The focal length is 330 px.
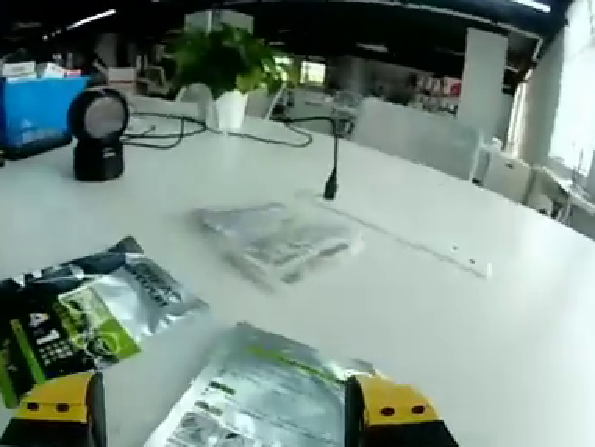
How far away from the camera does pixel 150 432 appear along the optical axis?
0.132m

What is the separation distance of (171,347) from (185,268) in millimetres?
94

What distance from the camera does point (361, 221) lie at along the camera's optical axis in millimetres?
445

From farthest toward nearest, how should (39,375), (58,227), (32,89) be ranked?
(32,89)
(58,227)
(39,375)

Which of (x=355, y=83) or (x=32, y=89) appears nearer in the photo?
(x=32, y=89)

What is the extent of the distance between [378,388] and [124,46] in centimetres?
662.2

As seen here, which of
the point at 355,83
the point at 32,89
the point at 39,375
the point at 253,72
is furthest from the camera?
the point at 355,83

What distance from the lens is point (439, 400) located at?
187 millimetres

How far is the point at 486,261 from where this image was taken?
1.316 feet

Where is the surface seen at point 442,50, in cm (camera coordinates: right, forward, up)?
(257.2, 467.0, 283.4)

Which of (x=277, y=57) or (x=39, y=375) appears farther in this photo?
(x=277, y=57)

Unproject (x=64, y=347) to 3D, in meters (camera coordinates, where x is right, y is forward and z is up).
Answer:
(-0.140, 0.157, -0.079)

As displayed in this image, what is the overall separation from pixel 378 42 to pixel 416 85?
3.182ft

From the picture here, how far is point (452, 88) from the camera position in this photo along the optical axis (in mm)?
4789

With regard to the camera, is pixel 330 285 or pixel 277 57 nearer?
pixel 330 285

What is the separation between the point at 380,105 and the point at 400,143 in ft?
0.511

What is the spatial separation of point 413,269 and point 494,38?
17.658 ft

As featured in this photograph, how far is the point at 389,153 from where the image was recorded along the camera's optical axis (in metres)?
1.058

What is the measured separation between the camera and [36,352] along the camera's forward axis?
144 millimetres

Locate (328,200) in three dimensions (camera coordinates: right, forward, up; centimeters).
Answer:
(4.7, 49.1, 3.3)

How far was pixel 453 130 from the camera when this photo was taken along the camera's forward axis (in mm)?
955

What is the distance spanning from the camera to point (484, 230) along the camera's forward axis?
0.516 m

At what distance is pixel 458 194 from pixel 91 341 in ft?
2.464
